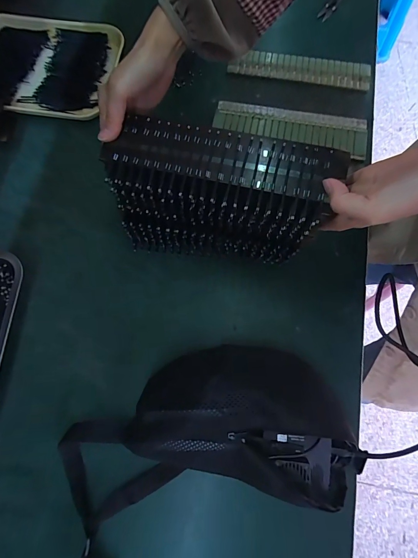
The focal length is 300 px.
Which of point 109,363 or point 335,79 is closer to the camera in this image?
point 109,363

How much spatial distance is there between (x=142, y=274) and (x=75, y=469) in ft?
0.903

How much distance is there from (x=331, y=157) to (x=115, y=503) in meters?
0.486

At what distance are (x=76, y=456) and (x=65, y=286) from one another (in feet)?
0.788

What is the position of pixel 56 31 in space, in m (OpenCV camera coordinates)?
(-0.302, -0.488, 0.588)

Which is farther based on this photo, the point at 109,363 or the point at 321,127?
the point at 321,127

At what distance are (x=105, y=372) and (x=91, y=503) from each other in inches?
6.23

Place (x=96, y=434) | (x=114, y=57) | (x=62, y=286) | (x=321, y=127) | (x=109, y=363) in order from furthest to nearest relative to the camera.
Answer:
(x=114, y=57) → (x=321, y=127) → (x=62, y=286) → (x=109, y=363) → (x=96, y=434)

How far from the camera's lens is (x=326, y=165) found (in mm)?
316

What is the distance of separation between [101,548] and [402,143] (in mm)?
1769

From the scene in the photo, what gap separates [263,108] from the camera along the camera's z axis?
0.546 metres

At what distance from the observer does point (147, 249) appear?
1.547 feet

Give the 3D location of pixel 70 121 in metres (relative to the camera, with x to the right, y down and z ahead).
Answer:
(-0.256, -0.290, 0.552)

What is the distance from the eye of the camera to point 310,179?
31.3cm

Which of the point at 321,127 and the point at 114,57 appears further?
the point at 114,57

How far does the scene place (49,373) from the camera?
1.412 ft

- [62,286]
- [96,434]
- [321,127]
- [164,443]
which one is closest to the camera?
[164,443]

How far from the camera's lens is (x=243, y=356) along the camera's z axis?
0.404m

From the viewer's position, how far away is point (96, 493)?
0.381 metres

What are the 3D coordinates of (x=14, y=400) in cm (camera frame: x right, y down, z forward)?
(-27.6, 17.2, 42.3)

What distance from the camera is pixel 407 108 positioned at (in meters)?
1.453

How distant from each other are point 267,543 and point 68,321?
1.304 feet

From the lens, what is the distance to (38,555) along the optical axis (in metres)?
0.362
